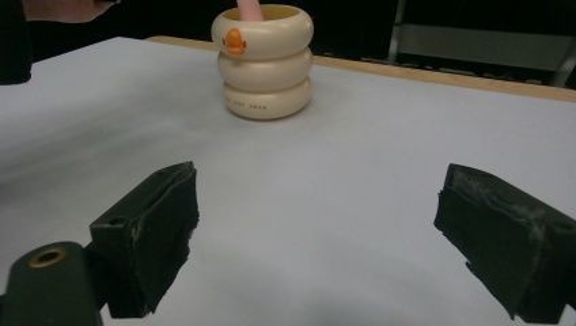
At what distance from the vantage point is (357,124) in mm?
307

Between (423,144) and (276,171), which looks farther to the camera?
(423,144)

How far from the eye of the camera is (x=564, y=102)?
32.8 centimetres

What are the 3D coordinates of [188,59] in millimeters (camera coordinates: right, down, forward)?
(-165, -172, 489)

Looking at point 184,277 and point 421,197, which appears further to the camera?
point 421,197

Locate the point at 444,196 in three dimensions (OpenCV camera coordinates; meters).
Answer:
(0.048, 0.010, 0.089)

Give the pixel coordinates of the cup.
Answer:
[264,69]

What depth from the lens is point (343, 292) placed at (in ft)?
0.55

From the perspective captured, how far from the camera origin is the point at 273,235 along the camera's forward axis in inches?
7.85

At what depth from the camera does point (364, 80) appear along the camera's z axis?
0.40m

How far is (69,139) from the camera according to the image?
0.994ft

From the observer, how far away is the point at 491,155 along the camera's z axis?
258mm

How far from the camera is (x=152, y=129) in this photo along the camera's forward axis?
1.025ft

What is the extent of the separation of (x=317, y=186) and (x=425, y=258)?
0.09 meters

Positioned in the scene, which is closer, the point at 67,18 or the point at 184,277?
the point at 184,277

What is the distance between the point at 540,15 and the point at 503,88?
1376 millimetres

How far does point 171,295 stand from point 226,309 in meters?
0.03

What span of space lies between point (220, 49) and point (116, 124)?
14.7cm
